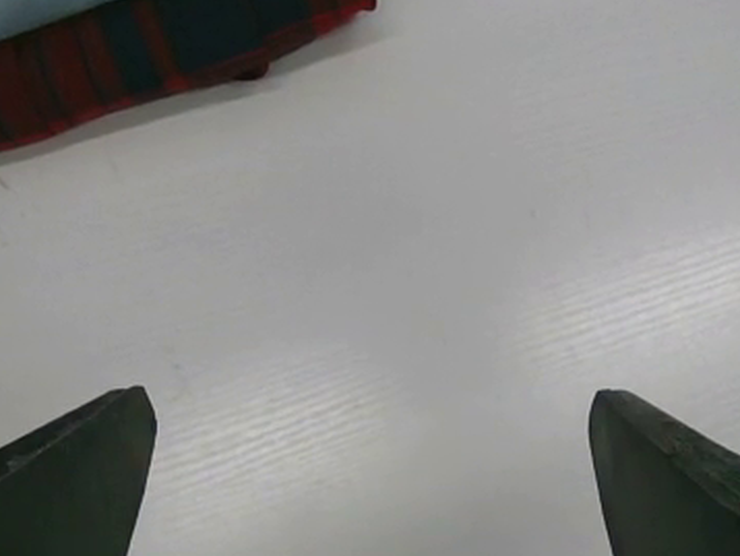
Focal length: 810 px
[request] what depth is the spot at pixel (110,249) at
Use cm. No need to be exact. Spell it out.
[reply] Forty centimetres
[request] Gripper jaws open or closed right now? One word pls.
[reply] Open
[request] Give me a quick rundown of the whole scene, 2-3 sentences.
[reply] A pale, whitish surface with faint grain lines fills most of the view. Part of a red and dark green plaid cloth item, with something light blue next to it, shows at the top left. Two dark gripper fingers come in from the lower left and lower right corners with nothing between them.
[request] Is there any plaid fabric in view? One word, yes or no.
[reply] Yes
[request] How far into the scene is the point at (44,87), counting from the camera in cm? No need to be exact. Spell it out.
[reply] Thirty-eight centimetres
